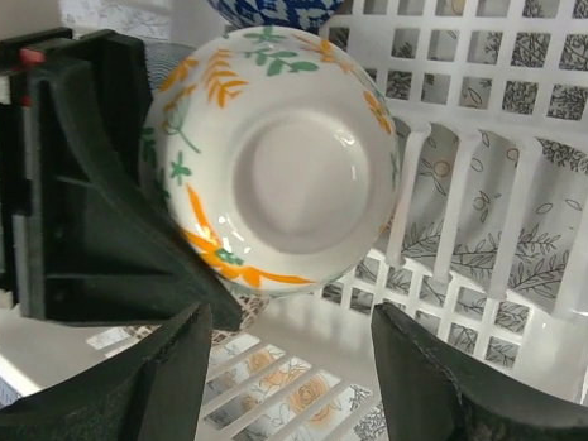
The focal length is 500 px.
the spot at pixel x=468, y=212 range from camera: 0.249 metres
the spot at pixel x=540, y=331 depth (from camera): 0.238 metres
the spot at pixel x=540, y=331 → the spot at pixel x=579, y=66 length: 0.122 metres
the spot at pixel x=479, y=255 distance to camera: 0.247 metres
